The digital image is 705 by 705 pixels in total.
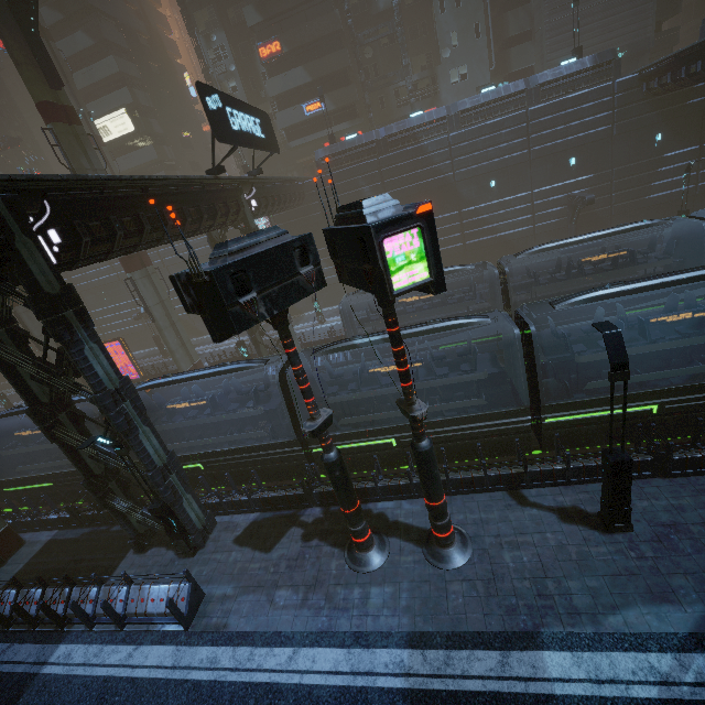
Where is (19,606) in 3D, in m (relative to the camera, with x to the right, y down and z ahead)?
(-10.64, 8.11, 11.26)

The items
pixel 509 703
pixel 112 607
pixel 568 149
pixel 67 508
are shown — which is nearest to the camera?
pixel 509 703

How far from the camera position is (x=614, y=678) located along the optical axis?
696 cm

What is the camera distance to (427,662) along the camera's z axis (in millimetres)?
7988

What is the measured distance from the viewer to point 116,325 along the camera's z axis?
136ft

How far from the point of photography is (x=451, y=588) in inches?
364

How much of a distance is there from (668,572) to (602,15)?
152ft

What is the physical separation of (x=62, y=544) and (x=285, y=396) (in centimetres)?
1193

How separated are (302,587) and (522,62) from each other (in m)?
49.7

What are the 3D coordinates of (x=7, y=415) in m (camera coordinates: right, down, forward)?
(-16.39, 3.01, 16.73)

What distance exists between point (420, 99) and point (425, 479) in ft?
144

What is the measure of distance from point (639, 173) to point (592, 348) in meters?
26.5

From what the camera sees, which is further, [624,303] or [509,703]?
[624,303]

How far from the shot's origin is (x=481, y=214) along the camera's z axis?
31.0 meters

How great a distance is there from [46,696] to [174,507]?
5.27 m

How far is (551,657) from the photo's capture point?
24.6 ft

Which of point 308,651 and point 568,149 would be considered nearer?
point 308,651

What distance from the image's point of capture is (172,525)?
40.7ft

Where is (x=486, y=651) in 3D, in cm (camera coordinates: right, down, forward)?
(299, 668, 788)

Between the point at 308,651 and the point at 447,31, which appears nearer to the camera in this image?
the point at 308,651

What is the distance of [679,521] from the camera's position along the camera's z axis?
9.19 metres

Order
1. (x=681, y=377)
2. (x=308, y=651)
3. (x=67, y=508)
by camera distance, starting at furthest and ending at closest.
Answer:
(x=67, y=508)
(x=681, y=377)
(x=308, y=651)

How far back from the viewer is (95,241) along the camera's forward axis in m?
10.6
